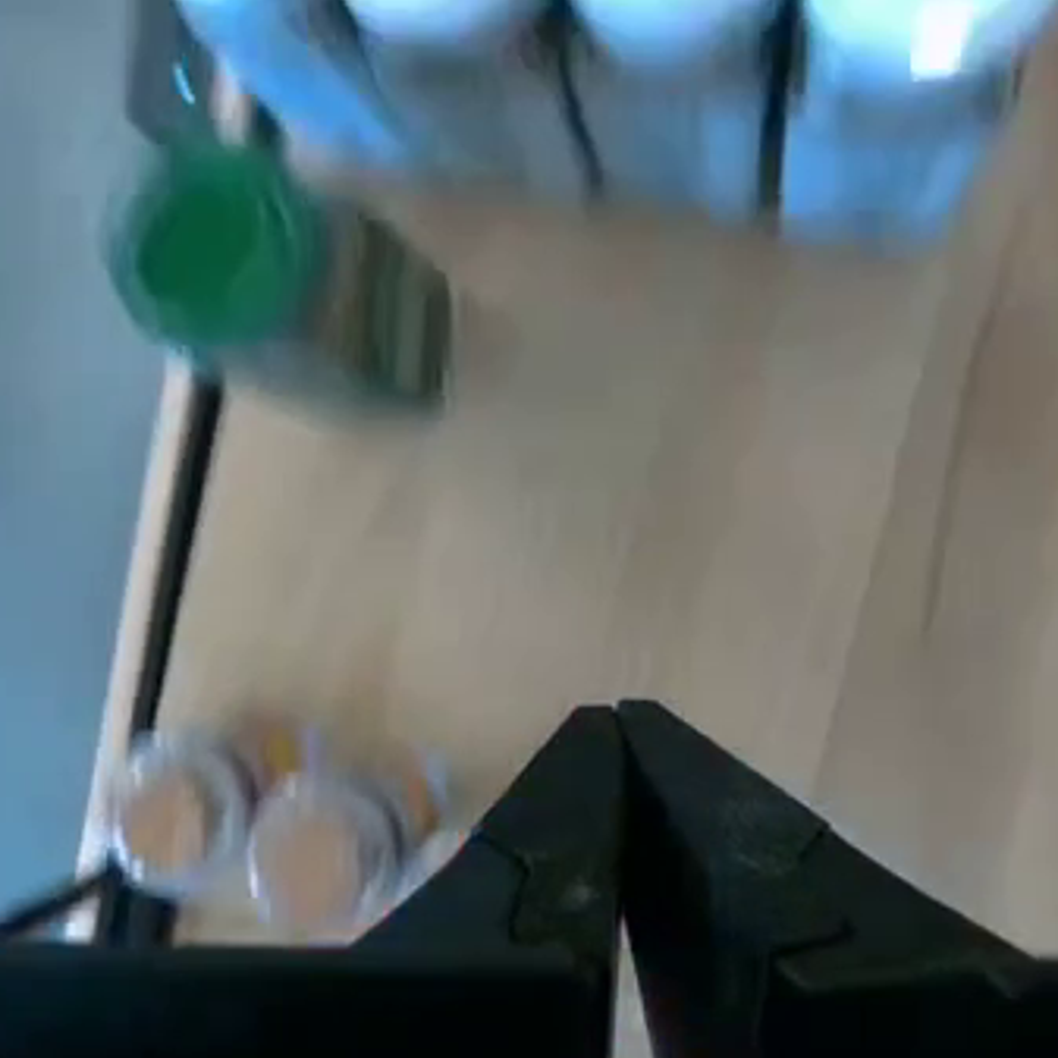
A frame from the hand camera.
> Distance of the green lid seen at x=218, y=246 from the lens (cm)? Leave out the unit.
19.5
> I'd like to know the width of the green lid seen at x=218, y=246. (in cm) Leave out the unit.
3.9
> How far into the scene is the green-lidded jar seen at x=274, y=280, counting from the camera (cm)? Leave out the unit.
19.5
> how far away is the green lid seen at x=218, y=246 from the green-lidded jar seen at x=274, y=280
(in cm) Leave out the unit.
1.3
